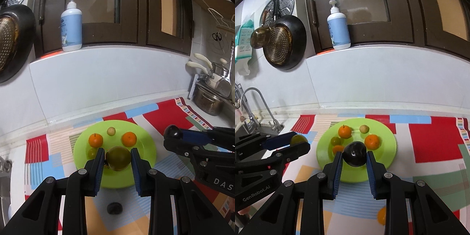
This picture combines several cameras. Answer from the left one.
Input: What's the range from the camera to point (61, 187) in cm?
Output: 6.0 cm
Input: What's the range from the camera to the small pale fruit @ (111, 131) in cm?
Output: 31.8 cm
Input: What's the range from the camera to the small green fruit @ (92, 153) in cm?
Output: 25.7 cm
